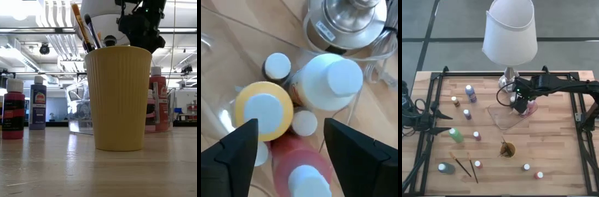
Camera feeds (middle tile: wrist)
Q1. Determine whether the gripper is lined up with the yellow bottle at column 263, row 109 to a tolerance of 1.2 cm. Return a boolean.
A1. False

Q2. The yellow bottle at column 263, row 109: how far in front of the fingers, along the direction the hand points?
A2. 4.1 cm

